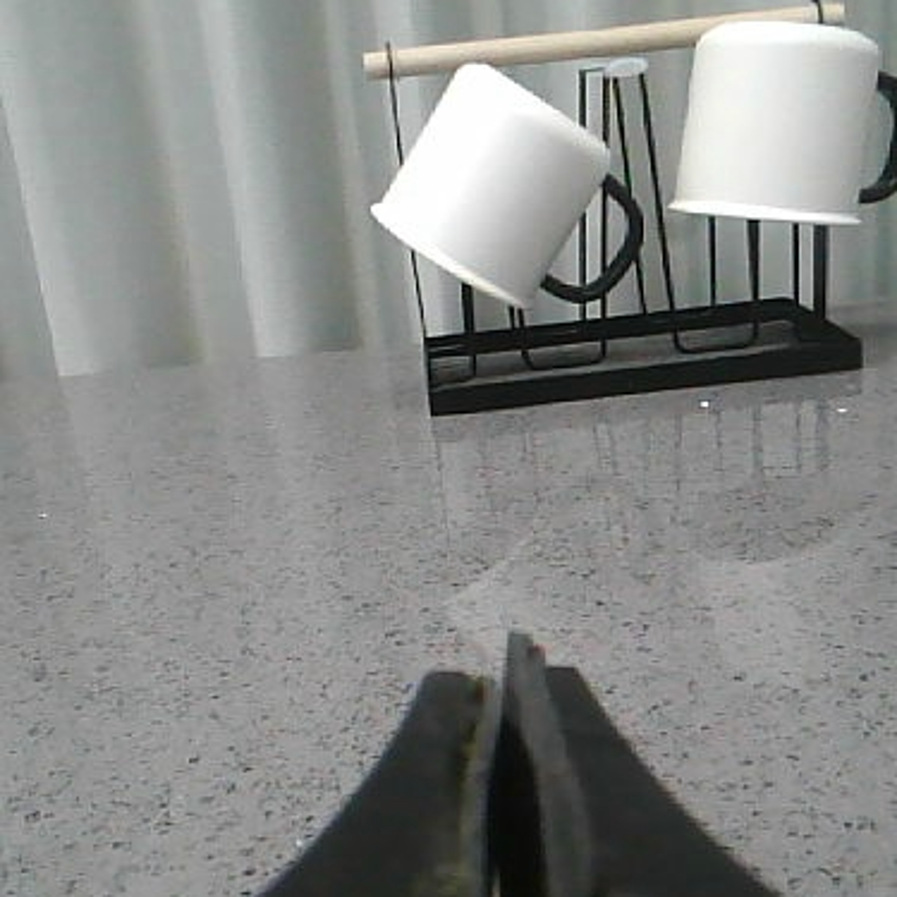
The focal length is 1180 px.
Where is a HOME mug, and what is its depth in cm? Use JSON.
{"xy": [503, 171], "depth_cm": 54.0}
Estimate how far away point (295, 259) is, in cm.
76.4
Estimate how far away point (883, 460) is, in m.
0.491
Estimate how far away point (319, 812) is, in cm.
29.1
